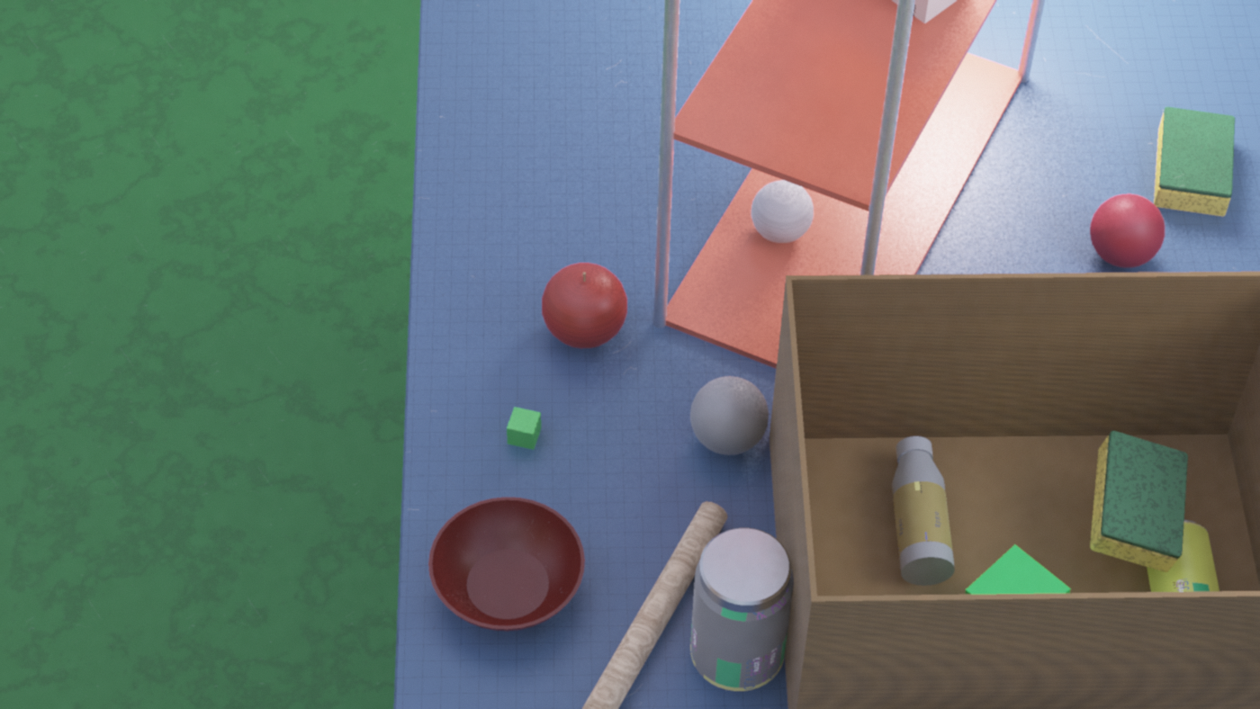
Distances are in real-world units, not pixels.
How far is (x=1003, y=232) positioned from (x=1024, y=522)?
321mm

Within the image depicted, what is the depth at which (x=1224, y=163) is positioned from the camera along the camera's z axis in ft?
7.353

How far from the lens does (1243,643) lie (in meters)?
1.789

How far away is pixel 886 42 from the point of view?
202.2cm

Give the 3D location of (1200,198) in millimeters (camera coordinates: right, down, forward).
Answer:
(524, -144, 2228)

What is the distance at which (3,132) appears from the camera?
3123 millimetres

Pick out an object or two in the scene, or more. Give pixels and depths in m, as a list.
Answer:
- ball [729,415]: 2.024 m
- bottle [921,515]: 1.983 m

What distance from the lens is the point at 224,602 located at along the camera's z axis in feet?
8.858

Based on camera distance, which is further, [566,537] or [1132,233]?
[1132,233]

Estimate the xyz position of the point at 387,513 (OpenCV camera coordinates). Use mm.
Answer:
(-278, 182, 2775)

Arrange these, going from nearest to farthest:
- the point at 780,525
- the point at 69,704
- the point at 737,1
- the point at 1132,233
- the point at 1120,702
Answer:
the point at 1120,702
the point at 780,525
the point at 1132,233
the point at 737,1
the point at 69,704

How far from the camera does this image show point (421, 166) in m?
2.267

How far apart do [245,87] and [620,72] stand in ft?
3.186

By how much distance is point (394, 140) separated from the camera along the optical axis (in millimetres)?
3124

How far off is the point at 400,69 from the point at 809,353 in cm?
135.0

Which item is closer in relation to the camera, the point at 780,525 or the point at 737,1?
the point at 780,525

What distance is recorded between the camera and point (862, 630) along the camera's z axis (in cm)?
176.2

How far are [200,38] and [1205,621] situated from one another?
6.154 ft
